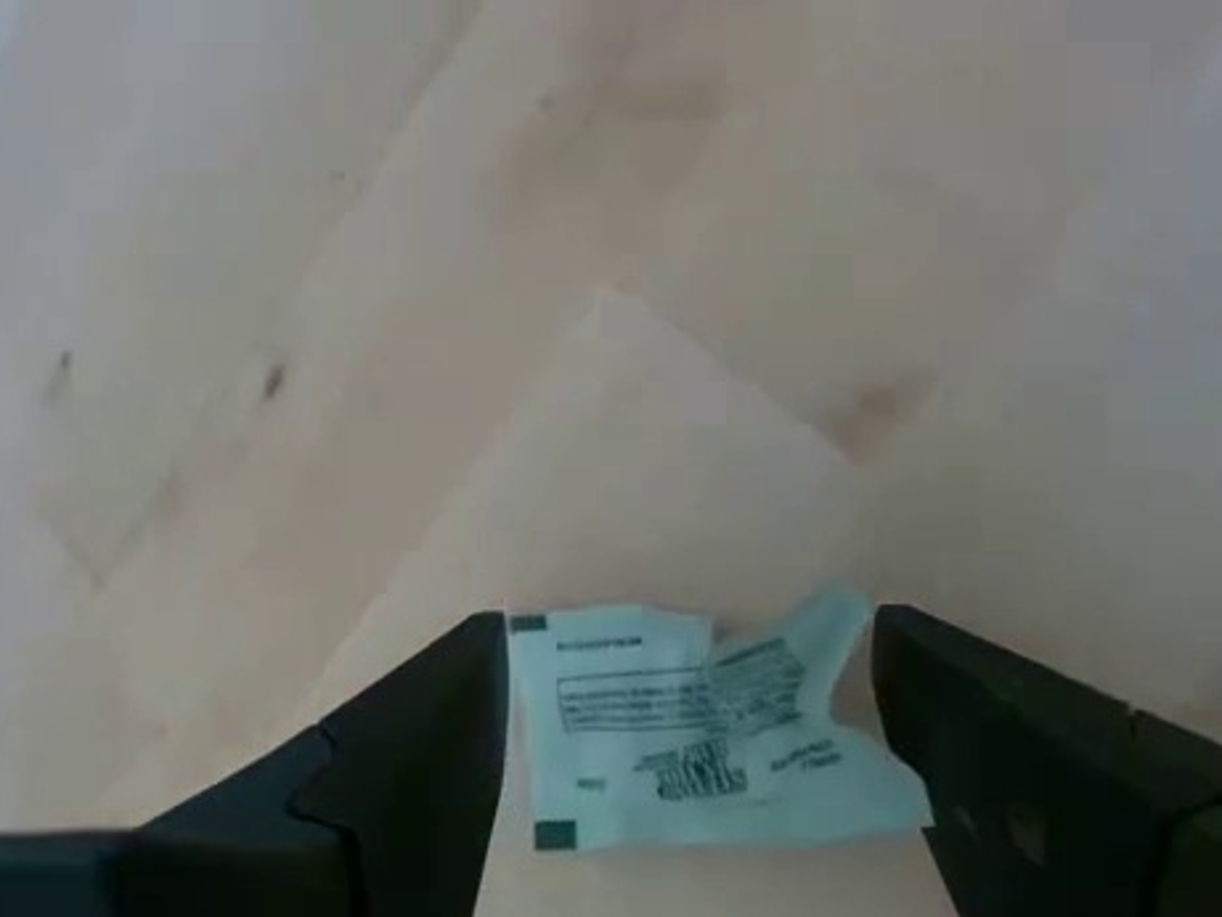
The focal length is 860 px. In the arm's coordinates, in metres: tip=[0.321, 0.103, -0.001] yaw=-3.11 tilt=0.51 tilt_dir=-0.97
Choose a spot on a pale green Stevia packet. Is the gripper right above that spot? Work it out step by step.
Pale green Stevia packet: pixel (690, 751)
Going straight down, the gripper lands at: (706, 625)
Error right in the picture ~ -0.003 m
Error up in the picture ~ -0.018 m
Picture right, in the arm's axes = (cos(yaw), sin(yaw)) = (cos(-3.11), sin(-3.11)) = (-1.000, -0.032)
Picture up, in the arm's axes = (-sin(yaw), cos(yaw)) = (0.032, -1.000)
Move = error right * picture right + error up * picture up = -0.003 * (-1.000, -0.032) + (-0.018) * (0.032, -1.000) = (0.002, 0.018) m
Goal = tip + move = (0.321, 0.103) + (0.002, 0.018) = (0.323, 0.121) m
Distance to move = sqrt(0.002**2 + 0.018**2) = 0.018 m
Lined up (within 0.02 m)? 0.018 < 0.02, so yes
